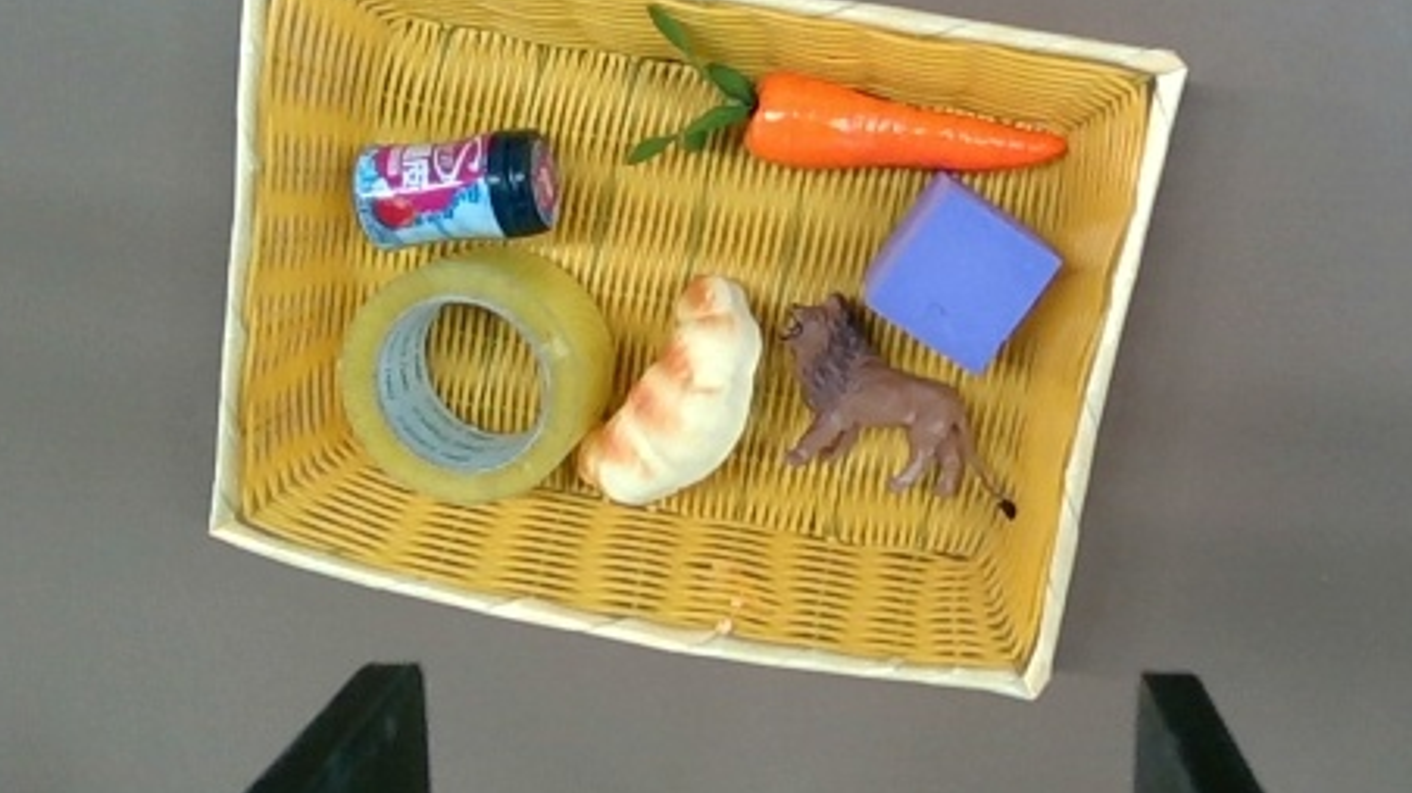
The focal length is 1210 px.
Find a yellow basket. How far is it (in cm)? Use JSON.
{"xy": [376, 39], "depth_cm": 55.7}
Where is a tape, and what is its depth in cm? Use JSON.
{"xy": [417, 441], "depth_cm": 55.2}
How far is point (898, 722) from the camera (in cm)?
61.1
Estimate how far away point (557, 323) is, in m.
0.535
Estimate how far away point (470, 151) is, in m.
0.530
